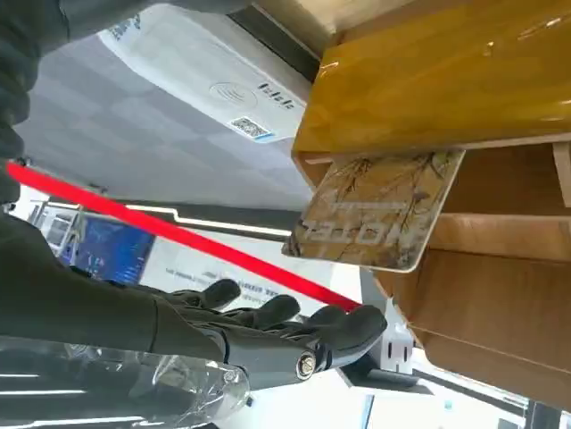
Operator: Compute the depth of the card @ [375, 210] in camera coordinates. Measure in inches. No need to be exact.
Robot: 5 in.
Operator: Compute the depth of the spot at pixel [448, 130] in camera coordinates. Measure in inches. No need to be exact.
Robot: 5 in.
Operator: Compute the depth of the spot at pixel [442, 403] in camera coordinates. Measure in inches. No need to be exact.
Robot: 134 in.
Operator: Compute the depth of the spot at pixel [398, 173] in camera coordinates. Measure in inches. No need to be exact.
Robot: 5 in.
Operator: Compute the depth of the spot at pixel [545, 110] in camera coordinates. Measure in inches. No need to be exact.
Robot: 4 in.
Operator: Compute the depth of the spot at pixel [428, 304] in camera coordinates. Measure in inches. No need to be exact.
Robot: 9 in.
